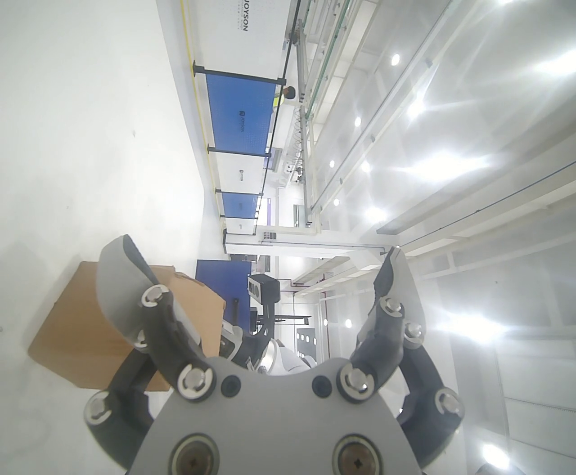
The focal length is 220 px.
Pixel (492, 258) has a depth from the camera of 368 cm.
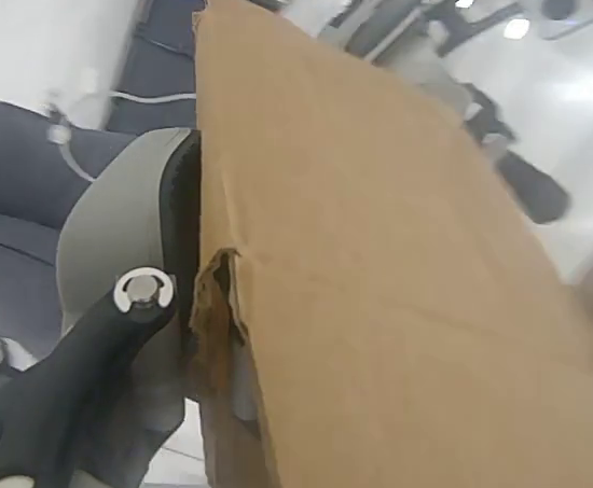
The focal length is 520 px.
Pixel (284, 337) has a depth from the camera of 7 cm.
